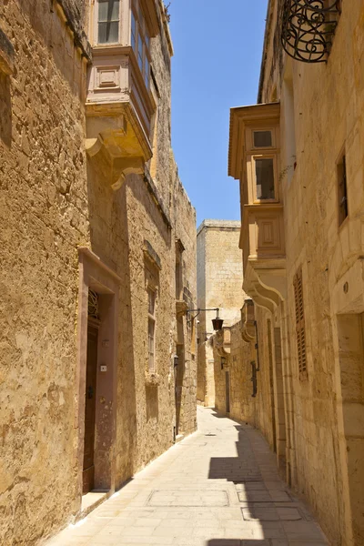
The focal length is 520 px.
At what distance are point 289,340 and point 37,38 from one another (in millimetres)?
5367

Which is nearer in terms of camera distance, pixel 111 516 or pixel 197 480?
pixel 111 516

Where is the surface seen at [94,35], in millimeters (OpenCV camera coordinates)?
(-1089, -2952, 6504)

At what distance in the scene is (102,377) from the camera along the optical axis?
7098 millimetres

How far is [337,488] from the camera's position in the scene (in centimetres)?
429

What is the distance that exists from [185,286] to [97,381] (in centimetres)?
960

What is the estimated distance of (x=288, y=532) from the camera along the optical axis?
197 inches

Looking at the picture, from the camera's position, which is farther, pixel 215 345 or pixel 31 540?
pixel 215 345

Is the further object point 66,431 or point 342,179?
point 66,431

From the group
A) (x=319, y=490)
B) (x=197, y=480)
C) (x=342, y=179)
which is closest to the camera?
(x=342, y=179)

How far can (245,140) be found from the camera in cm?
891

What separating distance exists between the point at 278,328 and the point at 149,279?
2706 mm

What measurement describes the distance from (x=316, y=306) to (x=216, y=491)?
317cm

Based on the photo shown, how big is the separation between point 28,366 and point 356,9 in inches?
144

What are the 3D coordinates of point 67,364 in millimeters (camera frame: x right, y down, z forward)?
(-1182, 947, 5426)

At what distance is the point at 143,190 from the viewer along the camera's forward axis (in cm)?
990

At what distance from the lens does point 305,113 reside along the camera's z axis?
591 cm

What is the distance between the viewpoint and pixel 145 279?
9.83 m

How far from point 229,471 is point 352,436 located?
5364 millimetres

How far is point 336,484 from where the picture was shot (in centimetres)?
434

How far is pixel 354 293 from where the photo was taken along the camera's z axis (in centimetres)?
357

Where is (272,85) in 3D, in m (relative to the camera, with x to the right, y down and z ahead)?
(1.77, -3.68, 10.27)

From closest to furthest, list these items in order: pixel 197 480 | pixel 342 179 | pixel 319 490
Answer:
pixel 342 179 → pixel 319 490 → pixel 197 480
